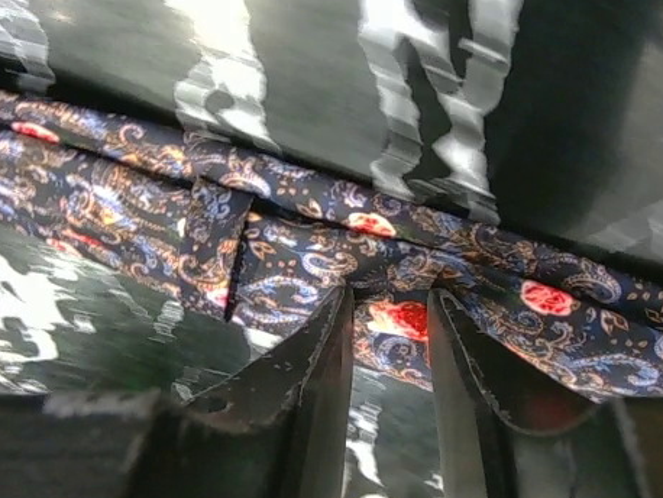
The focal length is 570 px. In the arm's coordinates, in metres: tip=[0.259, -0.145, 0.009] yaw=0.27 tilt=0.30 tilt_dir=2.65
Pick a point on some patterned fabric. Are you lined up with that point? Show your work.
Patterned fabric: at (245, 233)
Where the gripper would land: (391, 298)
Offset right in the picture ~ -0.035 m
Offset up in the picture ~ 0.019 m
Picture right, in the arm's axes = (cos(yaw), sin(yaw)) = (cos(0.27), sin(0.27)) = (0.964, 0.267)
Picture up, in the arm's axes = (-sin(yaw), cos(yaw)) = (-0.267, 0.964)
Move = offset right * picture right + offset up * picture up = -0.035 * (0.964, 0.267) + 0.019 * (-0.267, 0.964) = (-0.039, 0.009) m
Target = tip + move = (0.259, -0.145) + (-0.039, 0.009) = (0.220, -0.136) m
Length of the move = sqrt((-0.039)**2 + 0.009**2) = 0.040 m
Lined up (within 0.02 m)? 0.040 >= 0.02, so no
